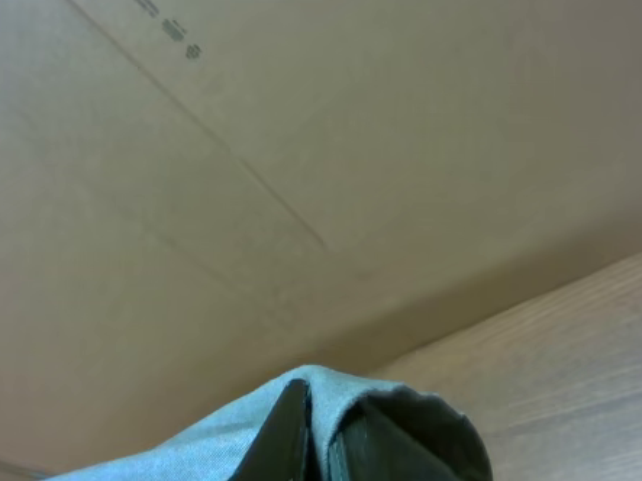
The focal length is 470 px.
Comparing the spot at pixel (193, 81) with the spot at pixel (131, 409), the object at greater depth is the spot at pixel (131, 409).
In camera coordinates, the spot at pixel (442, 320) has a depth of 67.5 cm.
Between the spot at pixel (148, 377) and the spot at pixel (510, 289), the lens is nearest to the spot at pixel (510, 289).
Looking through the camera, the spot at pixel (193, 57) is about 43.7 cm away.
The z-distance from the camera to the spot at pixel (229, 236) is 57.2 cm.
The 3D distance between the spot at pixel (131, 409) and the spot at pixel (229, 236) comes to 44.6 cm.
